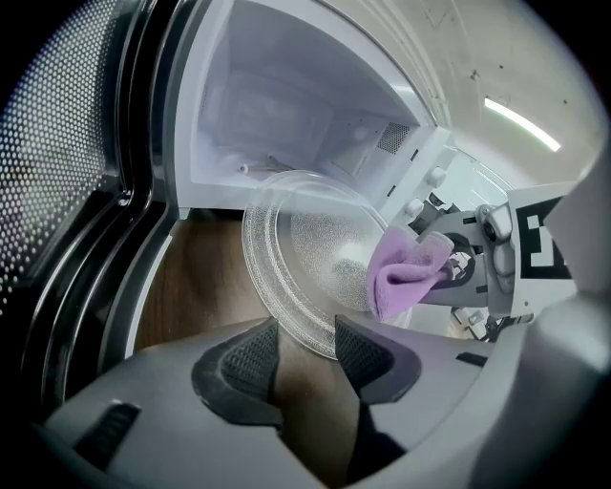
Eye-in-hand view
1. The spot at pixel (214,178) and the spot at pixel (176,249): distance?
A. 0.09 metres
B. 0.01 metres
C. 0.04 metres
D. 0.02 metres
A.
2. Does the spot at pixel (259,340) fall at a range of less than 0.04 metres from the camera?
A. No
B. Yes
A.
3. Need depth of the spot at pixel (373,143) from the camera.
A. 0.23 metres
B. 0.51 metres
A.
